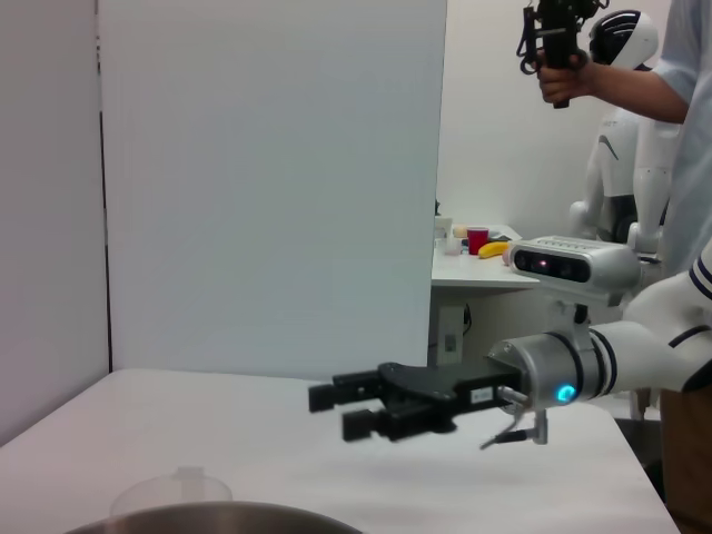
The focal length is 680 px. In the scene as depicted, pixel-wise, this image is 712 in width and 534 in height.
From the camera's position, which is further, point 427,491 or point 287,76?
point 287,76

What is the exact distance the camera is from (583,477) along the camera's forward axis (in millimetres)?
605

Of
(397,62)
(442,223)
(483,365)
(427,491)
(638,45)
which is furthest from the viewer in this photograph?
(442,223)

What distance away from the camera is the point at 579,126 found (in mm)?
2307

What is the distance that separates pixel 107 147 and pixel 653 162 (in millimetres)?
1472

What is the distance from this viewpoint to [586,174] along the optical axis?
2.194m

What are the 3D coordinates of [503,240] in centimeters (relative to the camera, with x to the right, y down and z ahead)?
(47.1, -8.9, 206.4)

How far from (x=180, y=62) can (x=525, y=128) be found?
1.758 m

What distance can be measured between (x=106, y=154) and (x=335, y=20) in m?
0.310

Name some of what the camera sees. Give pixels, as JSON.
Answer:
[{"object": "person", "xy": [656, 78]}]

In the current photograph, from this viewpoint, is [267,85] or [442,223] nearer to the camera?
[267,85]

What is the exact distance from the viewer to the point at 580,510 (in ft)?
1.810

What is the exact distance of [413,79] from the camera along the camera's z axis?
753 millimetres

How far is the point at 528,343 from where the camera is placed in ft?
1.598

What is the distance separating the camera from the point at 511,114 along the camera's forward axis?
2321 millimetres

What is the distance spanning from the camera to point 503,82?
230.5 cm

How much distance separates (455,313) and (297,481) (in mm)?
1210

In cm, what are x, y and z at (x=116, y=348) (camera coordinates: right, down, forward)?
(-29.2, 10.0, 85.9)
